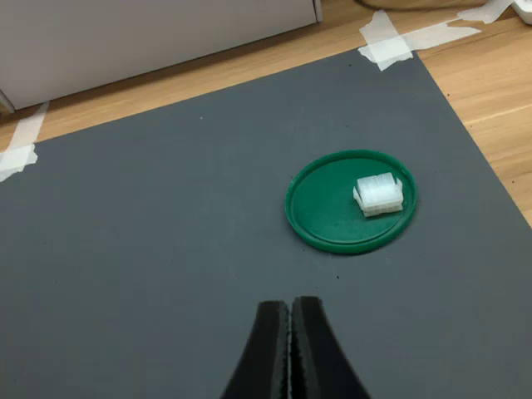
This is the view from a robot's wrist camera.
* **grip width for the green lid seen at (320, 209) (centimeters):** 8.5
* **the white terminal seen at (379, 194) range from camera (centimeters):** 31.7
